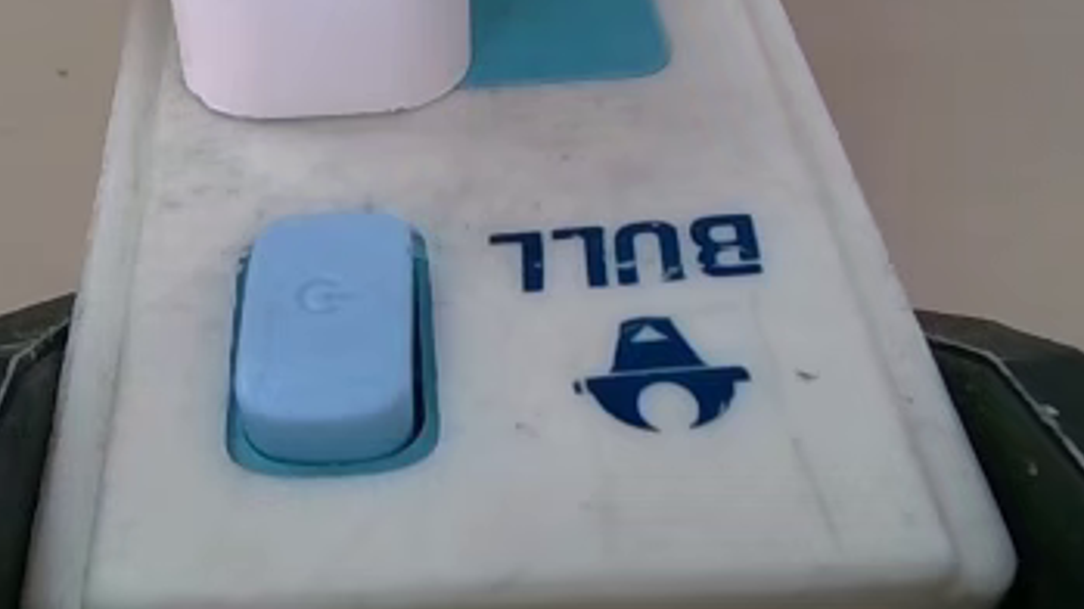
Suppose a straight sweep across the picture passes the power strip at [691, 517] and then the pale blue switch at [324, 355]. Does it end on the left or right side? left
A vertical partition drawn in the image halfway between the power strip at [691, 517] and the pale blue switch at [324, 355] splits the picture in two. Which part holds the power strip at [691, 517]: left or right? right
